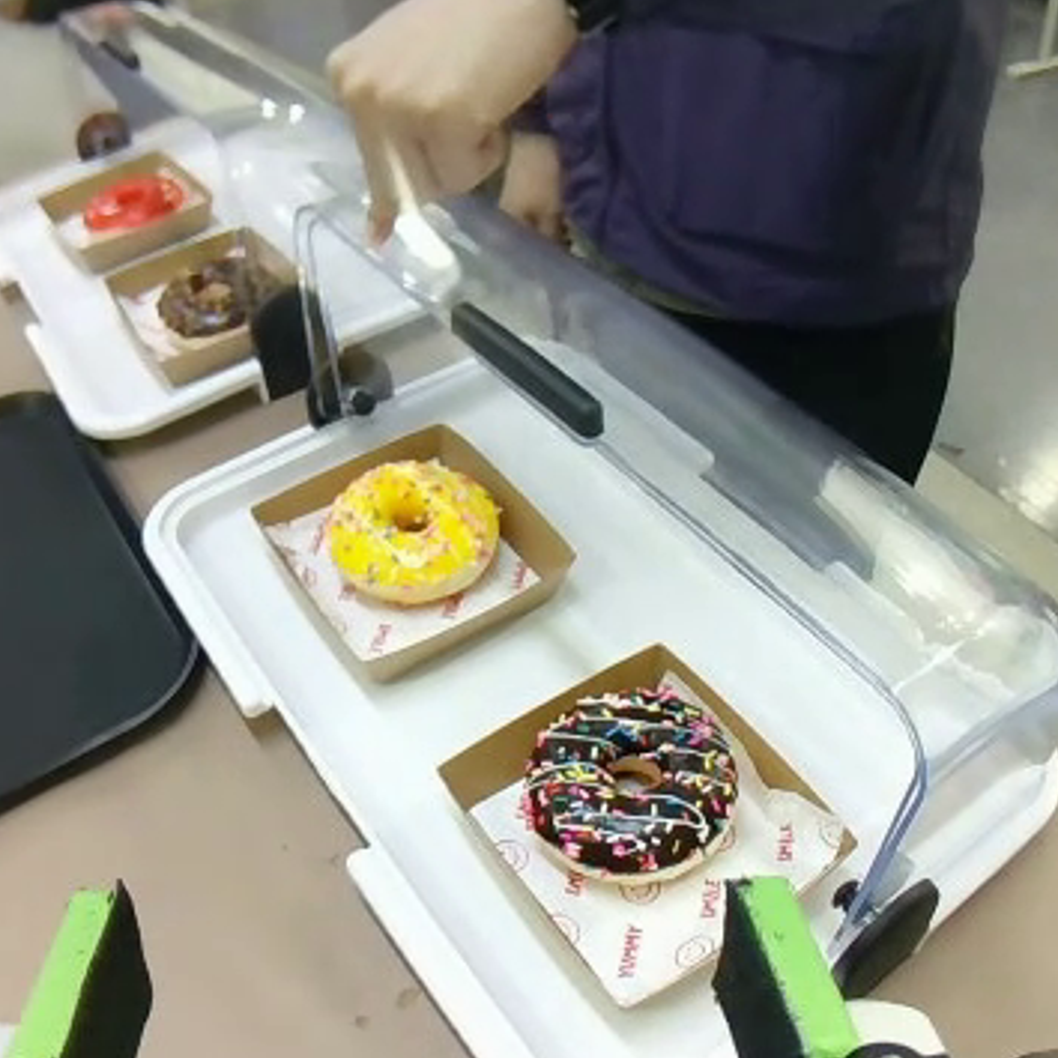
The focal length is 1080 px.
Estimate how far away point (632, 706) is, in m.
0.482
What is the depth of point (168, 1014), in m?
0.431
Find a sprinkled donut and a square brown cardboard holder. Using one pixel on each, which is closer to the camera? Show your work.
Sprinkled donut: at (635, 775), depth ~ 45.9 cm
Square brown cardboard holder: at (530, 530), depth ~ 58.8 cm
Comparison: 45.9 < 58.8
Closer to the camera: sprinkled donut
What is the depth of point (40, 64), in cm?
288.1
